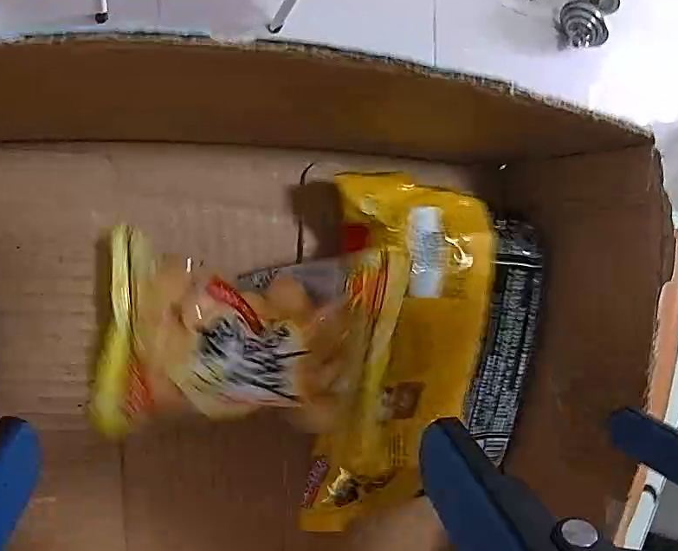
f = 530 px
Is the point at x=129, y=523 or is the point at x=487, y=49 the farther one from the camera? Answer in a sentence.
The point at x=487, y=49 is further.

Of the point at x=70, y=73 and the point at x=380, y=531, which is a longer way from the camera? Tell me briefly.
The point at x=380, y=531.

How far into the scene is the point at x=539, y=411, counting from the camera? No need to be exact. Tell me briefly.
Approximately 10 in.

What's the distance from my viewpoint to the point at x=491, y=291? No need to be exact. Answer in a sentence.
The camera is 9 in from the point at x=491, y=291.

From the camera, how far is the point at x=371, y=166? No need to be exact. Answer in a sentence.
The point at x=371, y=166 sits about 9 in away.

